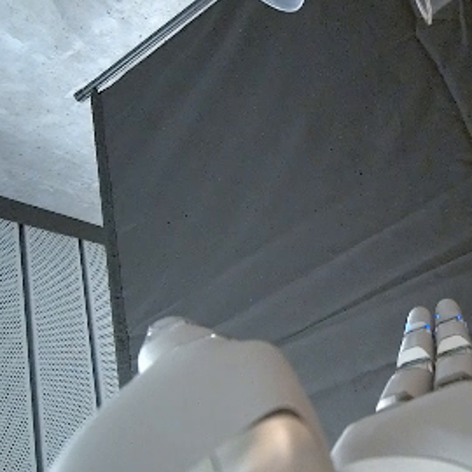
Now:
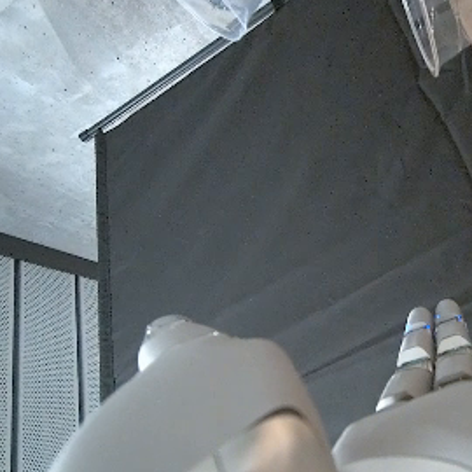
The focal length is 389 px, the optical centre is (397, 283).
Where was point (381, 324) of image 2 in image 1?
[383, 276]
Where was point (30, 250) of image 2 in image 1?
[33, 215]
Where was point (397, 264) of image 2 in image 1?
[396, 219]
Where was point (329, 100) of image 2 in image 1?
[325, 53]
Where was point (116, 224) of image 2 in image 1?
[118, 185]
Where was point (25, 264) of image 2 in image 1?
[29, 228]
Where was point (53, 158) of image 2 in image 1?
[48, 119]
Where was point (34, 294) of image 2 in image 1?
[40, 258]
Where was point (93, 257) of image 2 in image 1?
[96, 221]
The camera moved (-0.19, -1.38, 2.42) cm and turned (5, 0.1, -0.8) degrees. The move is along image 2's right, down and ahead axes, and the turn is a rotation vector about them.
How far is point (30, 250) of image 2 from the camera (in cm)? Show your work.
In image 1: (33, 215)
Lens distortion: small, but non-square pixels can throw off triangulation
Depth by eye ≈ 137.9 cm
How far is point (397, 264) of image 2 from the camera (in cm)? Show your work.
In image 1: (396, 219)
Lens distortion: small, but non-square pixels can throw off triangulation
Depth by eye ≈ 62.3 cm
